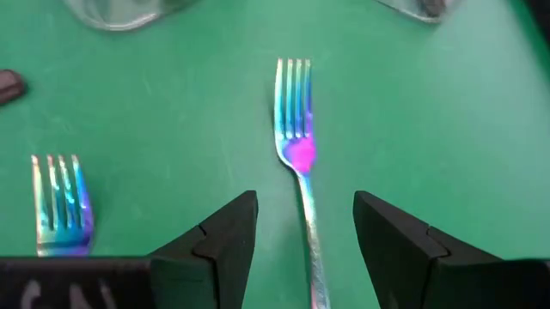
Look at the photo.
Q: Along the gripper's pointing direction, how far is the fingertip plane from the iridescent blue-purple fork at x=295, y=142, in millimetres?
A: 70 mm.
